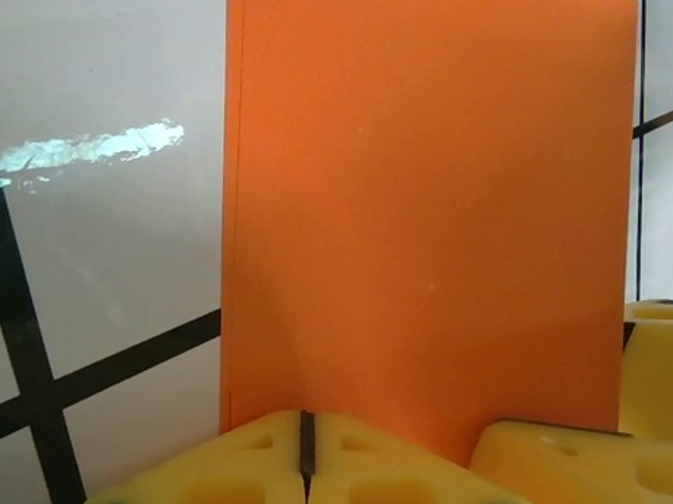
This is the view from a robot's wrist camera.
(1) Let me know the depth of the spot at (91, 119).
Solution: 6.6 cm
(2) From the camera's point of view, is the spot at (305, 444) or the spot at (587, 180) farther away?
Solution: the spot at (587, 180)
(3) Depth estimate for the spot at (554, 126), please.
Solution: 10.7 cm
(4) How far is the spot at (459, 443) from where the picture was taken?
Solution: 10.7 cm
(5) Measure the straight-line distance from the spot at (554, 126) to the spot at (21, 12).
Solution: 8.8 cm
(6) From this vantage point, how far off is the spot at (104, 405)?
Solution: 7.2 cm
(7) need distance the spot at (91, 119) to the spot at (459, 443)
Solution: 8.2 cm
